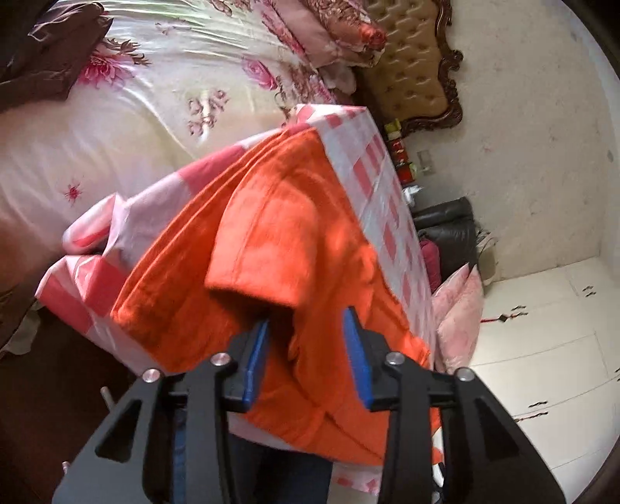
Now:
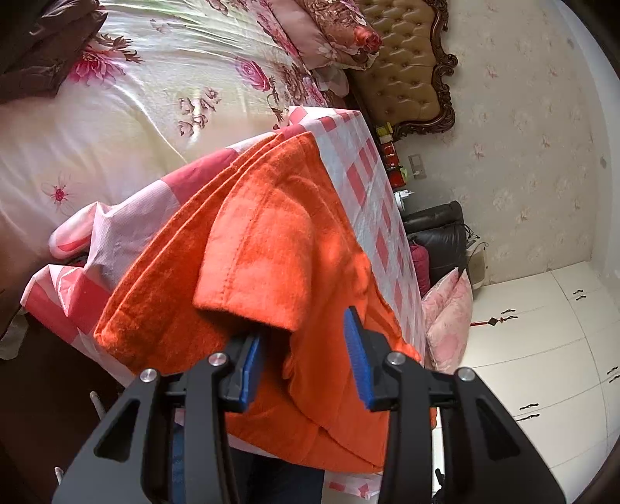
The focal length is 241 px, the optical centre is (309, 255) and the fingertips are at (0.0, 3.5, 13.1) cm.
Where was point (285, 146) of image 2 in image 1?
[291, 142]
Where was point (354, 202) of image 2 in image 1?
[361, 195]
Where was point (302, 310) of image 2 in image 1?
[306, 288]
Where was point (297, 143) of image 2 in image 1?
[303, 139]
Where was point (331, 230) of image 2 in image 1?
[337, 221]
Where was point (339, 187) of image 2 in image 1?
[345, 180]
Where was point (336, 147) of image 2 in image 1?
[342, 143]
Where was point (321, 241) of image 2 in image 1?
[327, 230]
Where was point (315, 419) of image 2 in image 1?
[321, 404]
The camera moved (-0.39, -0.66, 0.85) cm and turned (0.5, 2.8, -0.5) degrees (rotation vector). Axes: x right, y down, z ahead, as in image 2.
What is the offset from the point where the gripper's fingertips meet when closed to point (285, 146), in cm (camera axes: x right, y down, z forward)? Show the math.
In image 1: (291, 142)
Lens distortion: small
With the camera's turn undone = (291, 142) rotated by (-0.5, -2.8, 0.5) degrees = (280, 144)
Parallax in x = 280 - 285 = -5 px, too small to triangulate
Depth ≈ 16.0 cm
Right of the camera ≈ -1.7 cm
Down from the camera ≈ -7.9 cm
From the fingertips = (right, down, depth) - fingertips = (-1.7, -7.9, 16.0) - (0.0, 3.5, 13.1) = (-1.7, -11.4, 2.9) cm
Between the fingers? no
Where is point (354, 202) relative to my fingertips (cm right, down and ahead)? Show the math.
In image 1: (361, 195)
Lens distortion: small
With the camera's turn undone = (361, 195) rotated by (-0.5, -2.8, 0.5) degrees = (349, 198)
Parallax in x = 349 - 354 = -5 px, too small to triangulate
Depth ≈ 29.5 cm
Right of the camera ≈ 5.7 cm
Down from the camera ≈ -6.8 cm
From the fingertips = (right, down, depth) - fingertips = (5.7, -6.8, 29.5) - (0.0, 3.5, 13.1) = (5.7, -10.3, 16.4) cm
Between the fingers? no
